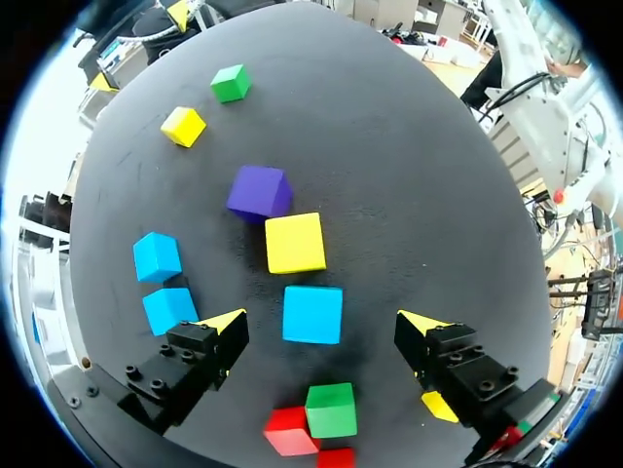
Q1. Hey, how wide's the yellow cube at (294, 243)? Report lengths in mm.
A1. 31 mm

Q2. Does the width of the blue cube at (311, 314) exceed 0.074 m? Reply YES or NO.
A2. NO

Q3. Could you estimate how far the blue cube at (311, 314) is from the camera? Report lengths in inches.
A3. 4.0 in

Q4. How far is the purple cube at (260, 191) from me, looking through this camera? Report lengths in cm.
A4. 11.5 cm

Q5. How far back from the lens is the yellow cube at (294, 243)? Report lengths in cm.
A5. 10.9 cm

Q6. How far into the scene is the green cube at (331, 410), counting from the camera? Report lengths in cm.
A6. 9.1 cm

